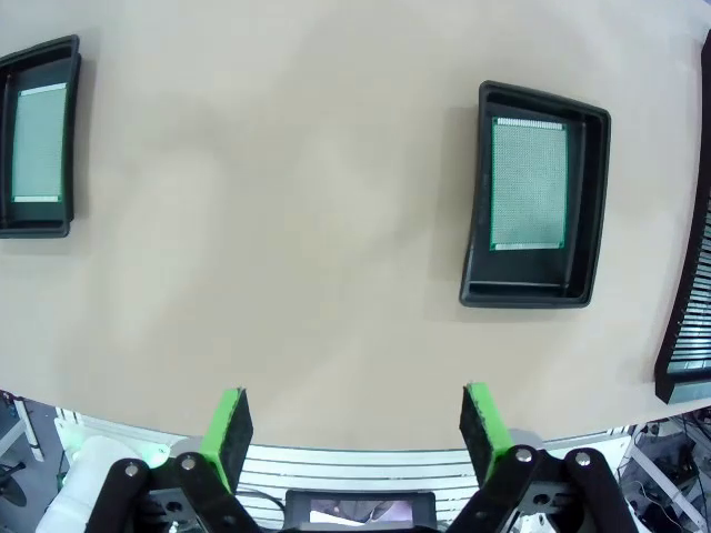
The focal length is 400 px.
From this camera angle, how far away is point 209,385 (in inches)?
14.63

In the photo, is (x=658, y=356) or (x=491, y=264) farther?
(x=658, y=356)

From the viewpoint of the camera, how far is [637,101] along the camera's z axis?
0.32 meters

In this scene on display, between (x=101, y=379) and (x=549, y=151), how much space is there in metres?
0.51

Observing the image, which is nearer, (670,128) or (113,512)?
(113,512)

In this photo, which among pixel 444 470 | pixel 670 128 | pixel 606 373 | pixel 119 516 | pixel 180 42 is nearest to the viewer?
pixel 119 516

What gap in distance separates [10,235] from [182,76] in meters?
0.24

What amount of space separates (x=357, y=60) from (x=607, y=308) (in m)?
0.36

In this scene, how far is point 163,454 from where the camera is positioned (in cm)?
54.1

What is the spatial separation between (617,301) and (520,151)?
0.20 meters

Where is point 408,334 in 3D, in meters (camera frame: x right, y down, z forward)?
(0.049, 0.060, 0.370)

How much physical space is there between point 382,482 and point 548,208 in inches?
19.19

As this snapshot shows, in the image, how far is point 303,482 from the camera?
1.893ft

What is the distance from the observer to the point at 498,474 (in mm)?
89

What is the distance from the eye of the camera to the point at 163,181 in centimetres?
32.0

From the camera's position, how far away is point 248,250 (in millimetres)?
340

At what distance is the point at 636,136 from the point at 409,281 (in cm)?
29.2

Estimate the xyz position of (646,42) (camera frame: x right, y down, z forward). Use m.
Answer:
(0.321, -0.253, 0.305)

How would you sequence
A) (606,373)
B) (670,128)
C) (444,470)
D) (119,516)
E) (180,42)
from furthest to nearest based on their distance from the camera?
1. (444,470)
2. (606,373)
3. (670,128)
4. (180,42)
5. (119,516)

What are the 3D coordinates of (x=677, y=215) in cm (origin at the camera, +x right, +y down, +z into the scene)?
(37.5, -6.4, 35.7)

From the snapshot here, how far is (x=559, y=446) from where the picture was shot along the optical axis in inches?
22.78

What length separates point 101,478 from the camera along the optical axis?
46.3cm

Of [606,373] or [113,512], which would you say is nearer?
[113,512]
